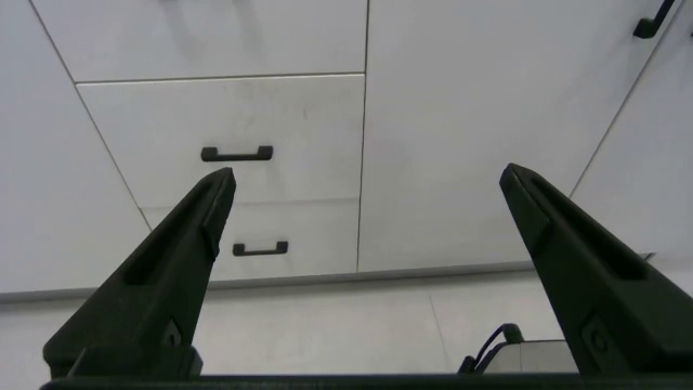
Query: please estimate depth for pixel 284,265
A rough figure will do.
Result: Somewhere near 70 cm.
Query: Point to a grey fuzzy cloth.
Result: The camera can't see the grey fuzzy cloth from here.
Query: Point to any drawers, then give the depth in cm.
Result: 226,119, 49 cm
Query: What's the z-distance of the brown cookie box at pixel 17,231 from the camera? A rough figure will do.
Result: I'd need a view that shows the brown cookie box, and this one doesn't.
